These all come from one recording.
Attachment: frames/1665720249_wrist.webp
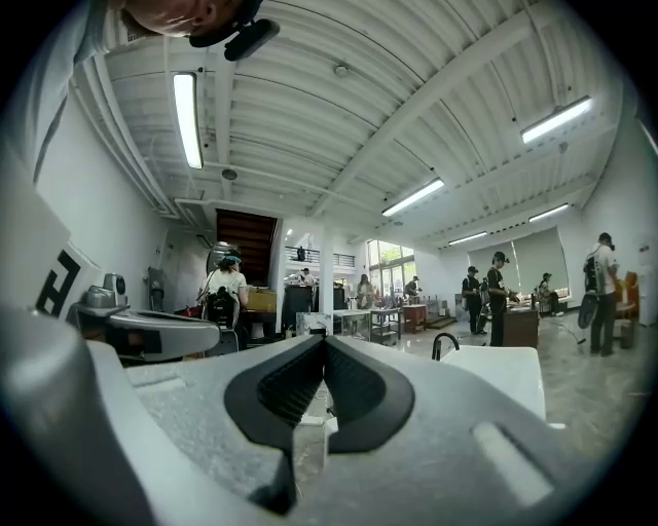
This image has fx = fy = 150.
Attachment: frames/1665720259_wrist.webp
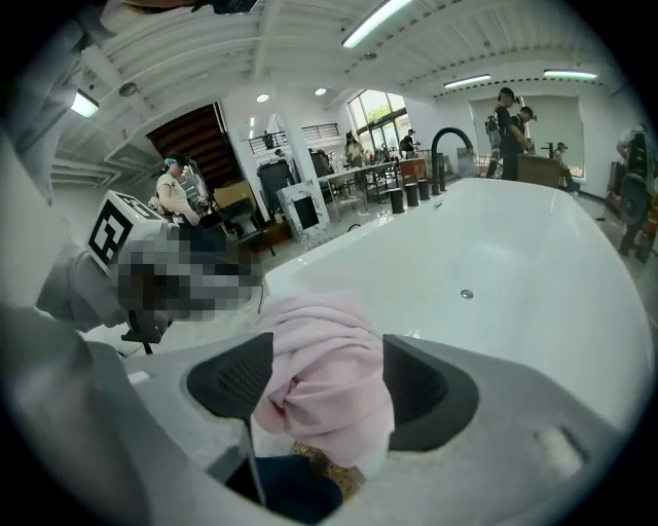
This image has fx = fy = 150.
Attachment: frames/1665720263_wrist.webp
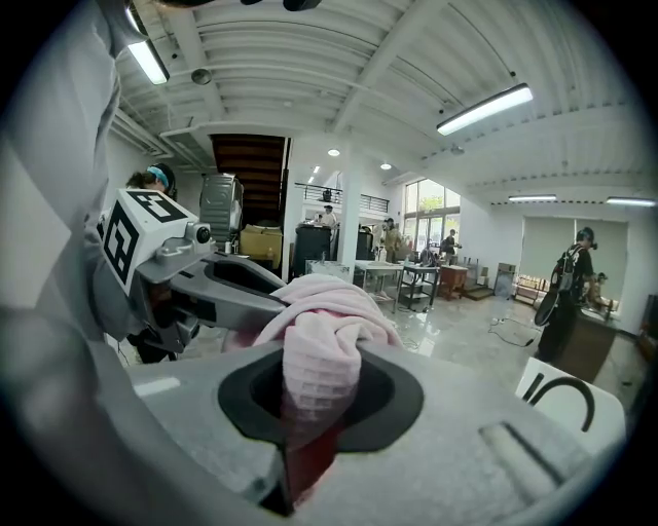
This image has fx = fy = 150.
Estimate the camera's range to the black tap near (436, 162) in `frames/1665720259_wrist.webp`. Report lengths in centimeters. 53
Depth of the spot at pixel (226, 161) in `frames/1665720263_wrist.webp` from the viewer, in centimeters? 229
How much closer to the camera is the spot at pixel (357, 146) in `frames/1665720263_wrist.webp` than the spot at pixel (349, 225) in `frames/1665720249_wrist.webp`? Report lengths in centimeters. 156
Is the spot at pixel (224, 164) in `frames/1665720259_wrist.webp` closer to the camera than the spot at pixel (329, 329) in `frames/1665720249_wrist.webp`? no
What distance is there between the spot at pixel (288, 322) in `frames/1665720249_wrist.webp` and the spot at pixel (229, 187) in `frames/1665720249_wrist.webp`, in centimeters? 264
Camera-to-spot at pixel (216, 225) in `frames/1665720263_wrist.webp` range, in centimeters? 197
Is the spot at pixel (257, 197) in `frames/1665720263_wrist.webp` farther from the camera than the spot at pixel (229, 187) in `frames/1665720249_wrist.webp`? yes
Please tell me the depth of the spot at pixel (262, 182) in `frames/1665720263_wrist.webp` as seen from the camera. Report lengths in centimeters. 288
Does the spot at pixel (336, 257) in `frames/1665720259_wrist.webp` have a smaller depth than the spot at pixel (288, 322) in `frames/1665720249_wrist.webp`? yes
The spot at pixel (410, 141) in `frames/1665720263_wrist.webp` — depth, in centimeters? 202
